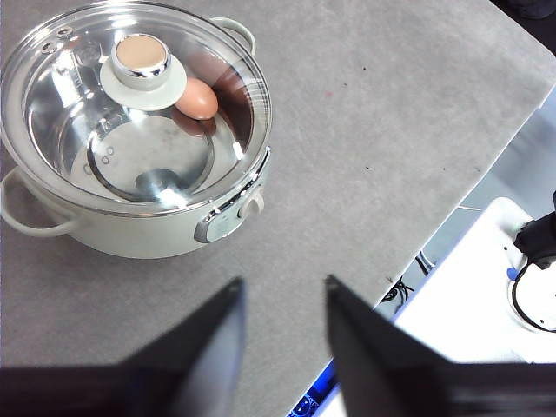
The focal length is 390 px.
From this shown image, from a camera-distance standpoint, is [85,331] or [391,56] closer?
[85,331]

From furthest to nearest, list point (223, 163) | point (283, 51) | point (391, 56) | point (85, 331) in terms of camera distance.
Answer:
point (391, 56), point (283, 51), point (223, 163), point (85, 331)

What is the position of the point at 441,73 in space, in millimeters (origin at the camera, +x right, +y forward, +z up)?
(265, 669, 229)

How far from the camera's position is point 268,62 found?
596 mm

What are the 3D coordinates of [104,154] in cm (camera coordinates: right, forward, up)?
(-20.3, 44.9, 6.2)

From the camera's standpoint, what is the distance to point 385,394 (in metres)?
0.078

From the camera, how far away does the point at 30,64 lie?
0.361 metres

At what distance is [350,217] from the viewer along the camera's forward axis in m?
0.521

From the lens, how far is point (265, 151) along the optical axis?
15.08 inches

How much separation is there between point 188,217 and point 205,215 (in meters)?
0.016

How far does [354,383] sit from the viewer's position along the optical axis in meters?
0.098

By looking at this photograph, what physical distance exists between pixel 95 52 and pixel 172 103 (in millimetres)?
141

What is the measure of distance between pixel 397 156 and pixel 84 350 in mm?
462

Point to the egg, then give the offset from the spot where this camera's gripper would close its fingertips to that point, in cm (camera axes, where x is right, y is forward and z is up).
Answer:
[198,97], offset (-9.8, 31.8, 15.4)

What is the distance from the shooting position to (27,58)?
35.9 centimetres

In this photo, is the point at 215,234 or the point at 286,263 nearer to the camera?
the point at 215,234

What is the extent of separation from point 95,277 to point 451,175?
0.490 m

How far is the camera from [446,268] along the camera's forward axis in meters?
0.568
